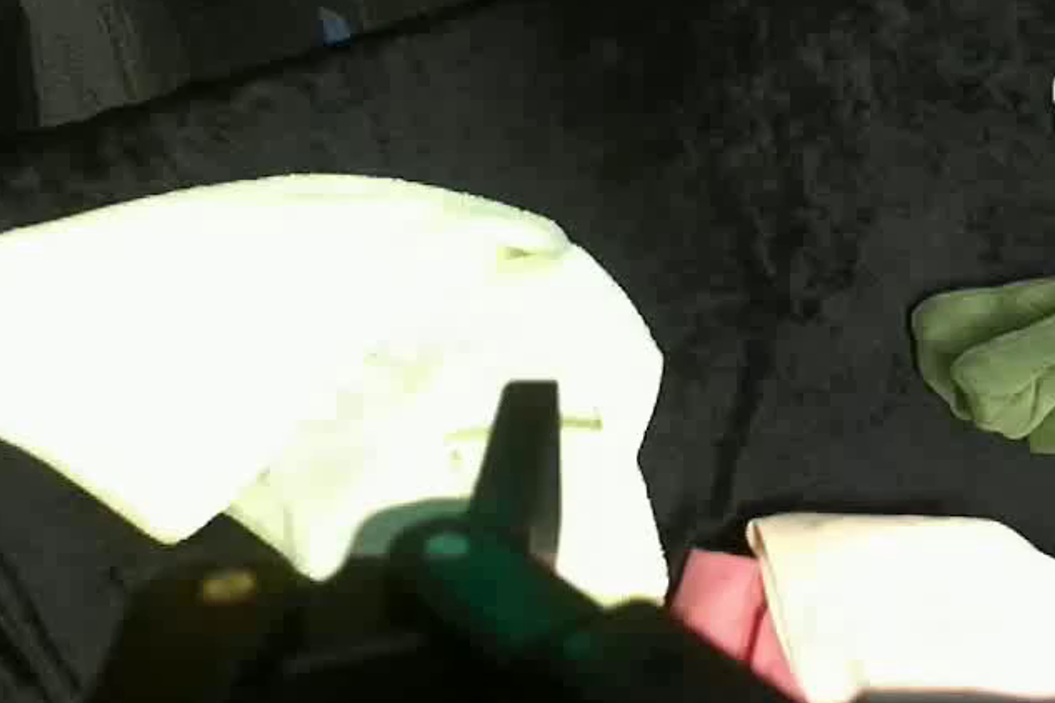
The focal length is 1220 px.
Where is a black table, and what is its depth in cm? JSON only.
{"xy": [792, 49], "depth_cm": 54.5}
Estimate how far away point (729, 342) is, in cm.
55.1
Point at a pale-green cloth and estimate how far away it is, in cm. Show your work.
Location: (259, 347)
Endpoints: (246, 528), (275, 177)
Apparent span = √((275 - 246)² + (528 - 177)²) = 352 px
Physical span ≈ 14.4 cm
Depth = focal length × physical span / apparent span = 1220 × 14.4 / 352 = 49.9 cm
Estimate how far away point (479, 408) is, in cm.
47.8
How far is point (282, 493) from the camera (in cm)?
49.0
